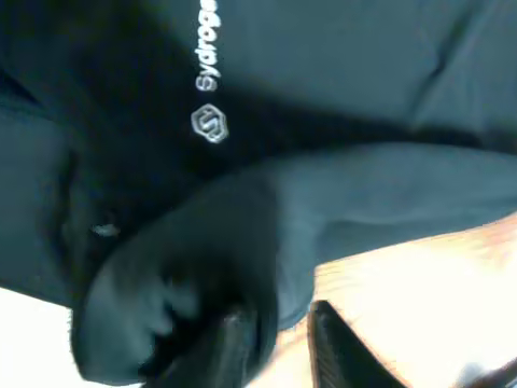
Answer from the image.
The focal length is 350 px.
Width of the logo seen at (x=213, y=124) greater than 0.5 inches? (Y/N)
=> Y
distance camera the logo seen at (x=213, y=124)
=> It's roughly 218 millimetres from the lens.
